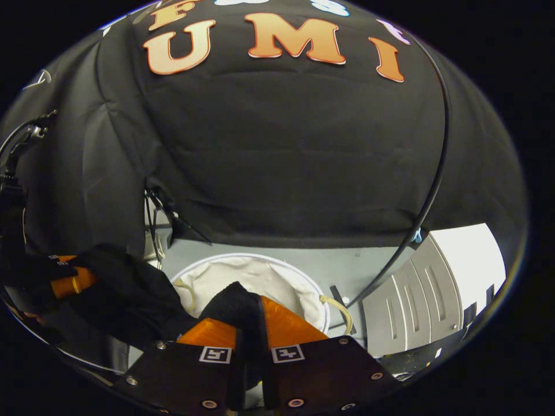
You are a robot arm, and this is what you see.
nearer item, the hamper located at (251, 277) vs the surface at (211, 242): The hamper located at (251, 277)
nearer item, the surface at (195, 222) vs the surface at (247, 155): The surface at (247, 155)
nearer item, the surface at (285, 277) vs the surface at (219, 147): The surface at (285, 277)
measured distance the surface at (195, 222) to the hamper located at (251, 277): 607 mm
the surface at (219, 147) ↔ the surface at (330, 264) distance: 908 mm
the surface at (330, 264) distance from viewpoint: 992 mm
